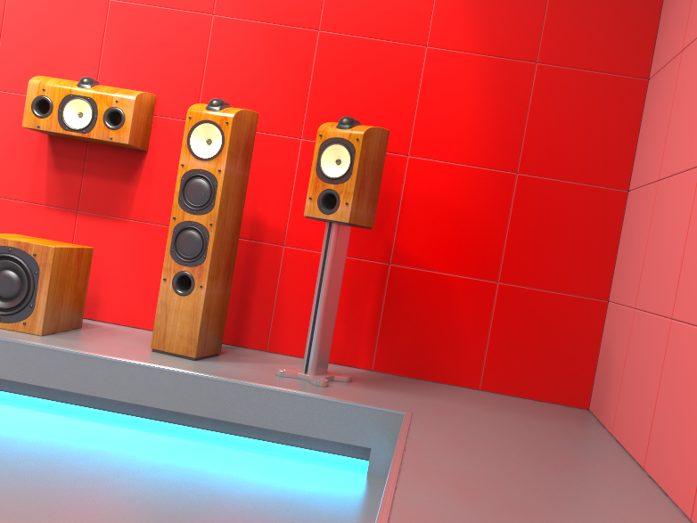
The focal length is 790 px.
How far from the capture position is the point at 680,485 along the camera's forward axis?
2150mm

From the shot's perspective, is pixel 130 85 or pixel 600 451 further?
pixel 130 85

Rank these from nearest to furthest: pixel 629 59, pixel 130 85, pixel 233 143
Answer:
pixel 233 143 → pixel 629 59 → pixel 130 85

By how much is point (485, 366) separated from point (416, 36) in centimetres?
153

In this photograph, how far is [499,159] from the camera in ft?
11.7

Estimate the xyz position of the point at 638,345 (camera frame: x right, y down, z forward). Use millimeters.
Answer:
(1065, 307, 2854)

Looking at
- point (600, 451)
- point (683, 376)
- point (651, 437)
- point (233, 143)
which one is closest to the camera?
point (683, 376)

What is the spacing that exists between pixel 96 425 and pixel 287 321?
40.6 inches

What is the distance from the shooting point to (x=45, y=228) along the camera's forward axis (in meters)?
3.82

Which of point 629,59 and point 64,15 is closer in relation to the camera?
point 629,59

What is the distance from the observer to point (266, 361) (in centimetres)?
344

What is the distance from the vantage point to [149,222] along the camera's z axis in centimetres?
376

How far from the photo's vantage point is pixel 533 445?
2621mm

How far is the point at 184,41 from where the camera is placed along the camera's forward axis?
373 centimetres

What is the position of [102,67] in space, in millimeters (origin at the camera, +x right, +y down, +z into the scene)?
(-1149, -909, 3781)

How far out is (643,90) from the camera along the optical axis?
3472 millimetres

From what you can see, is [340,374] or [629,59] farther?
[629,59]

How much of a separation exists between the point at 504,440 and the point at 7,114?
2781 mm

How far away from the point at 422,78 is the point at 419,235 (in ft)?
2.33

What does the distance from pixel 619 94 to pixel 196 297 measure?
204cm

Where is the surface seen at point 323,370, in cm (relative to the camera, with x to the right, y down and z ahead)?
(-10, 44, 322)

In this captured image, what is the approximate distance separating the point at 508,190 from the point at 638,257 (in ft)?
2.29

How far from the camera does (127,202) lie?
3.77 metres
